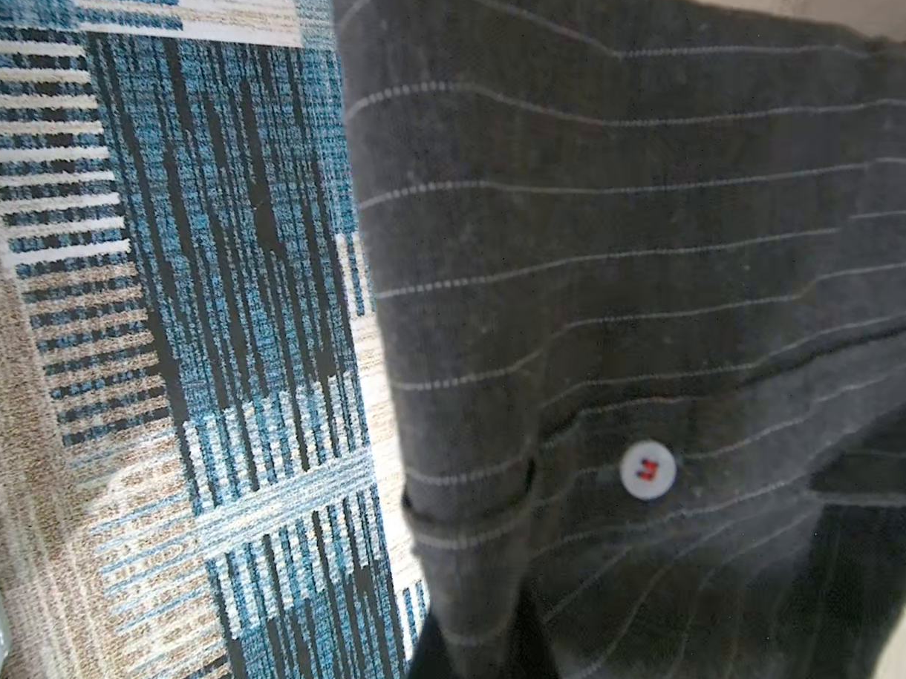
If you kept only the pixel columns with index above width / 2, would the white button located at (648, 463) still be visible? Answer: yes
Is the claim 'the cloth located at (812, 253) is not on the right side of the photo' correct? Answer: no
